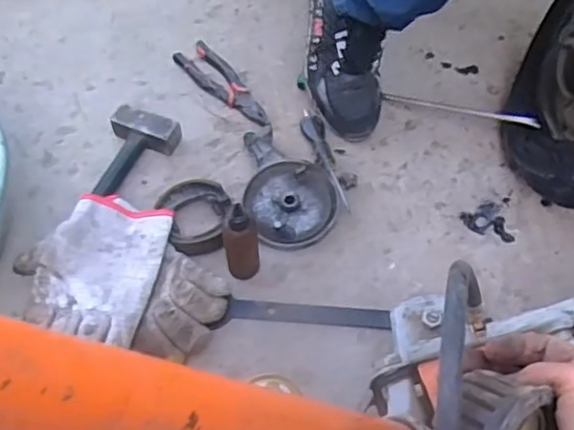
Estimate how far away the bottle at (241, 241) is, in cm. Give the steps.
Edge pixels: (235, 203), (245, 280)
Real size across the line of sight ≈ 9.0 cm
Apparent size = √((245 − 235)² + (280 − 203)²) = 78 px
Focal length ≈ 610 px
Depth = focal length × real size / apparent size = 610 × 9.0 / 78 = 70.4 cm
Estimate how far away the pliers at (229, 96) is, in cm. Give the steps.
Edge pixels: (196, 50), (270, 125)
Real size across the line of sight ≈ 15.5 cm
Apparent size = √((270 − 196)² + (125 − 50)²) = 105 px
Depth = focal length × real size / apparent size = 610 × 15.5 / 105 = 90.0 cm
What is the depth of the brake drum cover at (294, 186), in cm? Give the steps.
Edge pixels: (269, 138), (269, 245)
Real size across the line of sight ≈ 14.3 cm
Apparent size = 245 − 138 = 107 px
Depth = focal length × real size / apparent size = 610 × 14.3 / 107 = 81.5 cm
